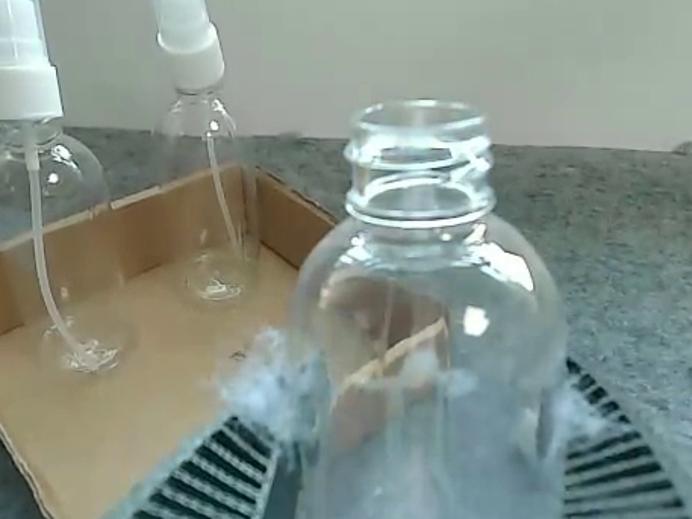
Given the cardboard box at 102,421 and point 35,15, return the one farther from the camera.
cardboard box at 102,421
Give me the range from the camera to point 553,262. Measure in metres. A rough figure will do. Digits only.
0.36
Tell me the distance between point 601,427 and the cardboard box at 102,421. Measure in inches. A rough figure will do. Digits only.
8
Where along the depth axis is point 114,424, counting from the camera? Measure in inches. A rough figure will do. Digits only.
10
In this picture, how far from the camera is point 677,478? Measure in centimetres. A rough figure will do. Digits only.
9
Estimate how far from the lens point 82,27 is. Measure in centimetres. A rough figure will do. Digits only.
43
